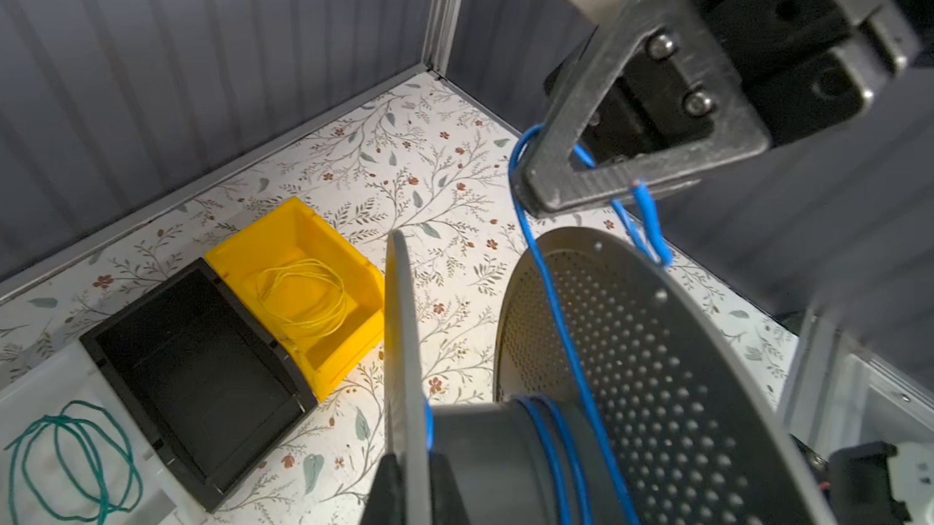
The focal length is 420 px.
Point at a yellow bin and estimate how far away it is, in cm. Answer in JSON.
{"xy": [291, 234], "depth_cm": 52.1}
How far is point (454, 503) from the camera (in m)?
0.077
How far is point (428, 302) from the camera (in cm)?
53.4
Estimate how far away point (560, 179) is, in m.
0.132
